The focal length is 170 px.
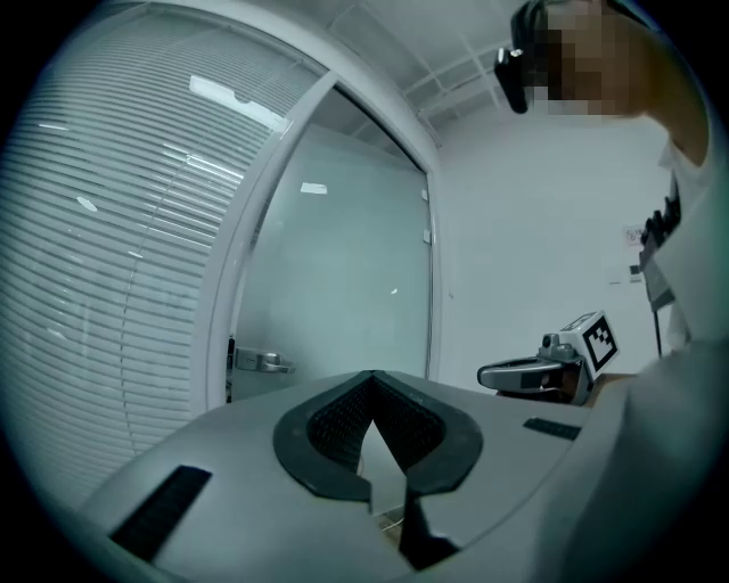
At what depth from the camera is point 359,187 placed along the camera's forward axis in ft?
2.191

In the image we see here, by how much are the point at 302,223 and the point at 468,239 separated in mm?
1130

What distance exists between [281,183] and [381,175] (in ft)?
1.838

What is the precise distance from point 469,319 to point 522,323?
313 millimetres

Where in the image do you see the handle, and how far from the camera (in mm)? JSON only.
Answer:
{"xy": [263, 362], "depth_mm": 366}

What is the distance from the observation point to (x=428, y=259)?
1026 millimetres

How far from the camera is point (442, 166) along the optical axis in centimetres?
141.1

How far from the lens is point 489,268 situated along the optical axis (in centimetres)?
96.6

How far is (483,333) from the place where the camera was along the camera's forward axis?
2.966ft

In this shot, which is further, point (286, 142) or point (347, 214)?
point (347, 214)

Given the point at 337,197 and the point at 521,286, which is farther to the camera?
the point at 521,286

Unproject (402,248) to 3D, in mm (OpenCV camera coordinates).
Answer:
(183, -206, 845)

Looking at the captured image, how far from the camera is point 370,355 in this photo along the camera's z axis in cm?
62.3

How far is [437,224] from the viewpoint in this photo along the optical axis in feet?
3.541

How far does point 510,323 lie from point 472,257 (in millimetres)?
496

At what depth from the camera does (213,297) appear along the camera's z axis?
0.265 metres

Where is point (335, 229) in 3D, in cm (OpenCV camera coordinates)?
(-10.5, -20.6, 56.5)
